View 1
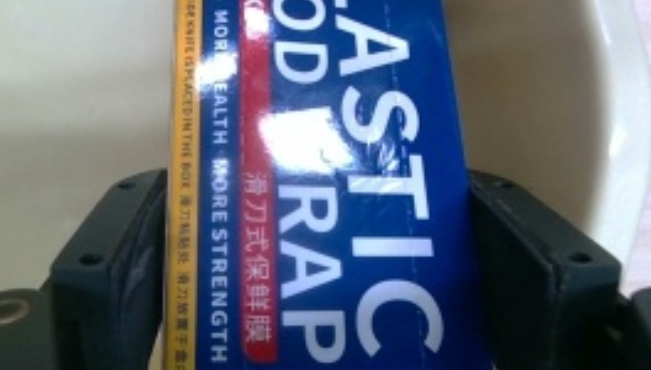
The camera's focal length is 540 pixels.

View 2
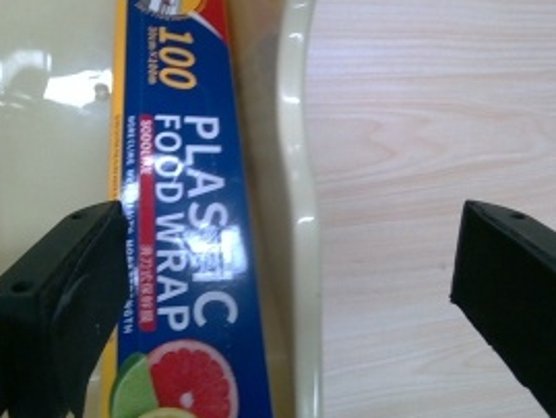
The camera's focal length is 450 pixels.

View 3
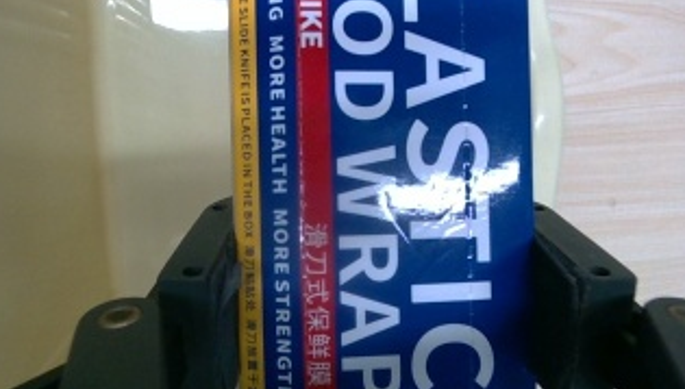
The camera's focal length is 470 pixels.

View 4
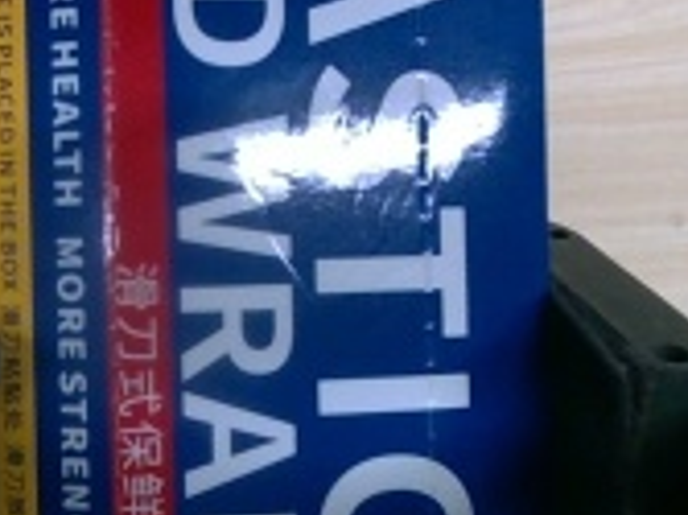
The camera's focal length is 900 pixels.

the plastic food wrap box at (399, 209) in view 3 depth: 8.3 cm
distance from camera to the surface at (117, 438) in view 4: 8.0 cm
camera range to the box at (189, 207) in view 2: 16.1 cm
